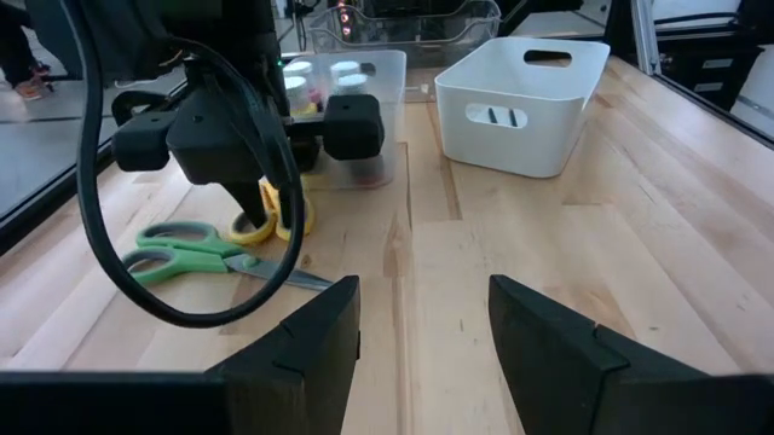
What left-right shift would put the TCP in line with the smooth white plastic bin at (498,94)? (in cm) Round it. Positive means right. 8
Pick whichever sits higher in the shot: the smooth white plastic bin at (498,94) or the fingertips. the smooth white plastic bin at (498,94)
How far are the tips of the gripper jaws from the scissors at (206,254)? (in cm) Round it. 25
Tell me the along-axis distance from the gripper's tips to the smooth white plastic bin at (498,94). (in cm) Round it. 26
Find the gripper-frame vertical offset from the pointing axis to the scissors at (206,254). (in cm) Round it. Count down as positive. 8
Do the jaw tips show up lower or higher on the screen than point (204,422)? higher
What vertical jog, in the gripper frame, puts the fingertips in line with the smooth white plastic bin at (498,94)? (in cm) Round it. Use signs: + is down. -4
